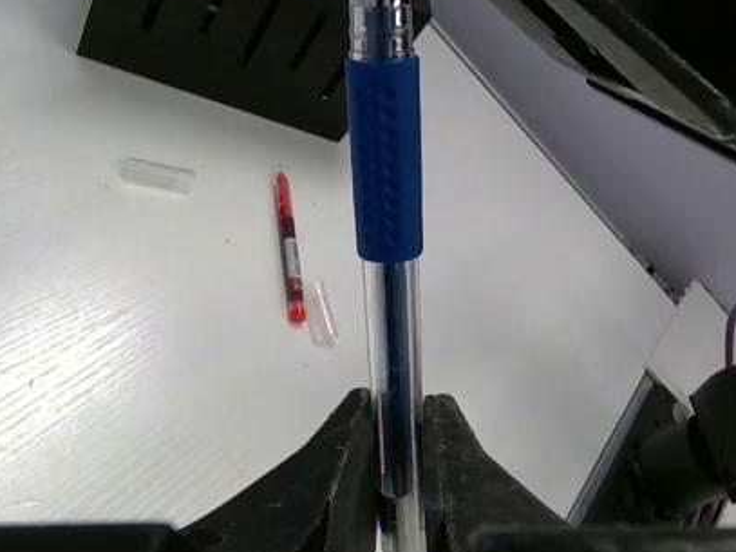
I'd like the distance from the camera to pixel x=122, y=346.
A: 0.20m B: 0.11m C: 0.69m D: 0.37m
D
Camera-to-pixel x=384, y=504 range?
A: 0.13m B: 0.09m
A
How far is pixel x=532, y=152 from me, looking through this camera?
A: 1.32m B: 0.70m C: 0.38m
B
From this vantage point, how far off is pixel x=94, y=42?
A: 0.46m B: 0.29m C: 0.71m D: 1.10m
A
